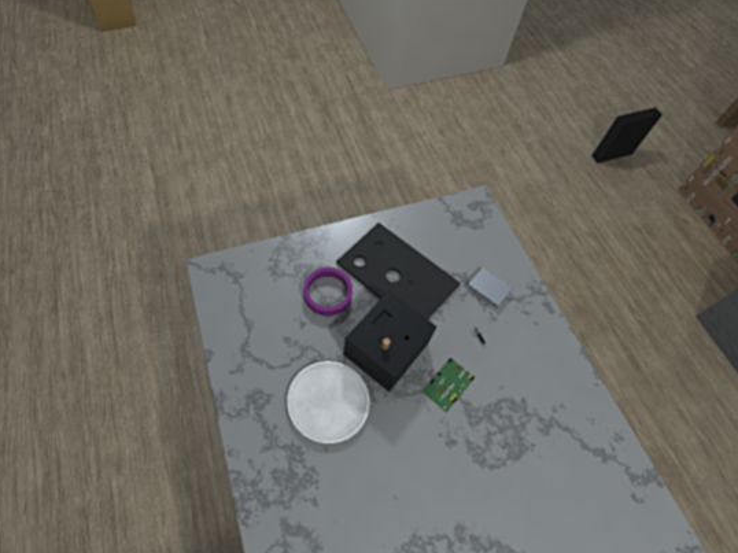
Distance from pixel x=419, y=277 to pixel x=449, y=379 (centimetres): 20
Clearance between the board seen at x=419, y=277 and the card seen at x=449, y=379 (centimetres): 7
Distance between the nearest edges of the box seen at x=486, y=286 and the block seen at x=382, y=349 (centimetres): 14
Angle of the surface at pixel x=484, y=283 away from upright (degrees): 90
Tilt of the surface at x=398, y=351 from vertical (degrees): 90
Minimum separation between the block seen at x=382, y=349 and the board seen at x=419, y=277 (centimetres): 1
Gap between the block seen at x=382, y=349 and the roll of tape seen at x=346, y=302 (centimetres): 5
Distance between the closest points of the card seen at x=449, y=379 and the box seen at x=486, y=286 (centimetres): 14
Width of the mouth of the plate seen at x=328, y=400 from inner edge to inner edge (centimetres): 13
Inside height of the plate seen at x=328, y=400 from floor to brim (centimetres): 1
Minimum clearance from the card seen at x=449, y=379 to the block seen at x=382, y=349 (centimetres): 4
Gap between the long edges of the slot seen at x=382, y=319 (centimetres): 2
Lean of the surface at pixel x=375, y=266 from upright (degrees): 90
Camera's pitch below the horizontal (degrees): 60
